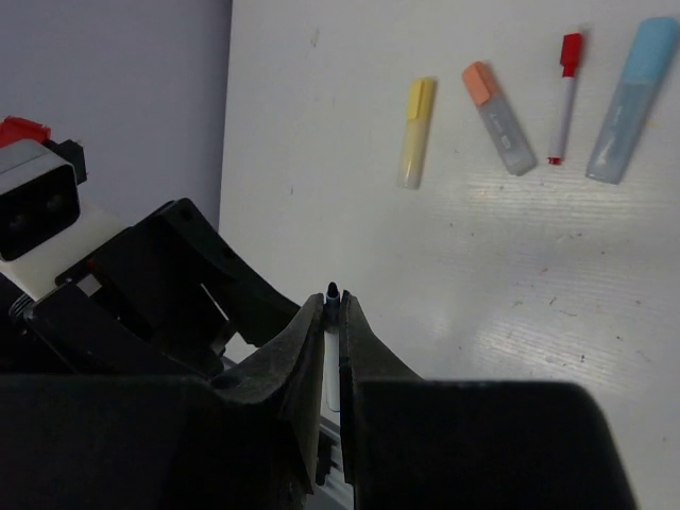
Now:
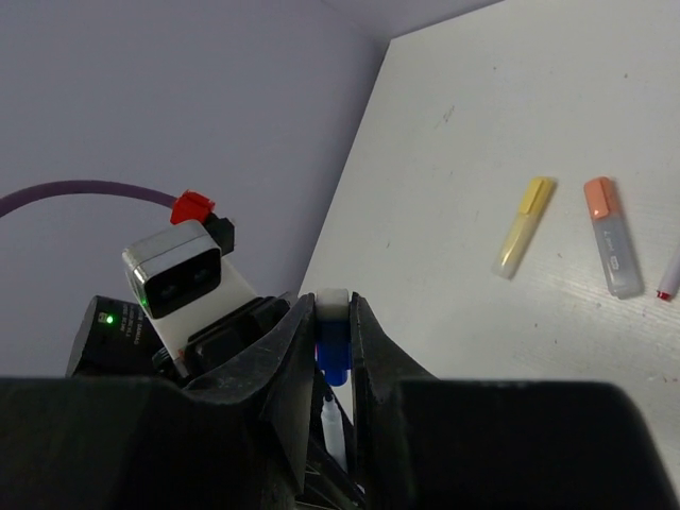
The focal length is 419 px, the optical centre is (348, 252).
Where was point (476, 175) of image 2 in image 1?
[359, 94]
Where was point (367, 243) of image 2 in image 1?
[271, 195]
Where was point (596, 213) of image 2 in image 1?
[479, 99]
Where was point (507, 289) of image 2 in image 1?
[417, 198]
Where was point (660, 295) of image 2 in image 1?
[551, 161]
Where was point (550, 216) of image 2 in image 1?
[439, 114]
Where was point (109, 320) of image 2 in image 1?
moved
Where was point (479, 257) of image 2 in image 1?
[383, 175]
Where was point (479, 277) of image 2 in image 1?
[388, 195]
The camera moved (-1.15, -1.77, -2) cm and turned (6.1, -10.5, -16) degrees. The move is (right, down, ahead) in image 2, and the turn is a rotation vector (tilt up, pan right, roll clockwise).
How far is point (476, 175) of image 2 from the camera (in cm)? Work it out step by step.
Match in image 1: (359, 94)
Lens distortion: small
Corrected for the turn = (359, 94) rotated by (-6.1, 10.5, 16) degrees = (472, 158)
Disparity in y = 158 - 175 = -17 px
Pixels from centre = 158 - 252 = -94 px
Depth = (focal length * move down - pixels from centre * move ahead) / disparity = (419 * (-1.77) - (-94) * (-2)) / (-17) = (-741.63 - 188) / (-17) = -929.63 / (-17) = 54.7 cm
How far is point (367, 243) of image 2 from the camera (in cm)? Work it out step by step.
Match in image 1: (271, 195)
Lens distortion: small
Corrected for the turn = (271, 195) rotated by (-6.1, 10.5, 16) degrees = (360, 232)
Disparity in y = 232 - 243 = -11 px
Pixels from centre = 232 - 252 = -20 px
Depth = (focal length * move down - pixels from centre * move ahead) / disparity = (419 * (-1.77) - (-20) * (-2)) / (-11) = (-741.63 - 40) / (-11) = -781.63 / (-11) = 71.1 cm
